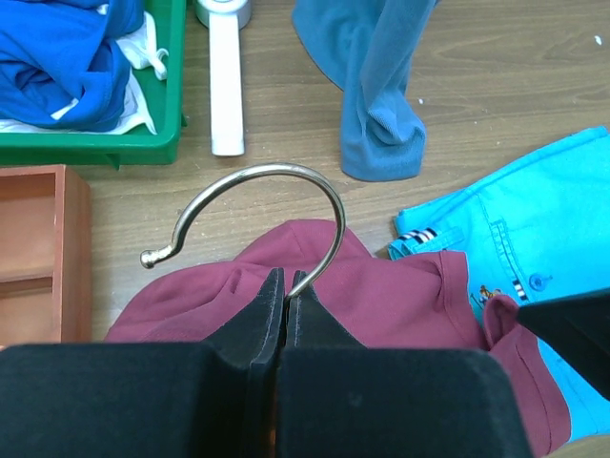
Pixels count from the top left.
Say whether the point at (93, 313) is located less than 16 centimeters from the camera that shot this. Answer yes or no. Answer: no
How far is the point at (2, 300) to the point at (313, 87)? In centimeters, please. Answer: approximately 34.8 centimeters
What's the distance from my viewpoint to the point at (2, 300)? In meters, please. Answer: approximately 0.306 meters
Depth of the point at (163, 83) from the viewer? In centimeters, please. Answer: approximately 37.6 centimeters
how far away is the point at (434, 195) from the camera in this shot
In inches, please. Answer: approximately 15.0 inches
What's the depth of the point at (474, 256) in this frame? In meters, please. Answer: approximately 0.336 meters
